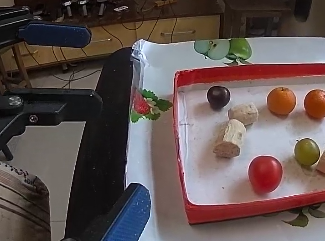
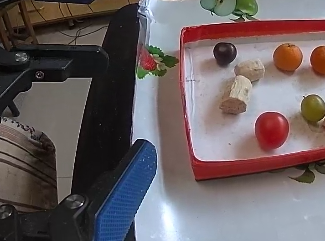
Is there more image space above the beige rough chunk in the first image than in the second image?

yes

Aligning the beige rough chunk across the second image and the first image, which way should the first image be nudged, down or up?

up

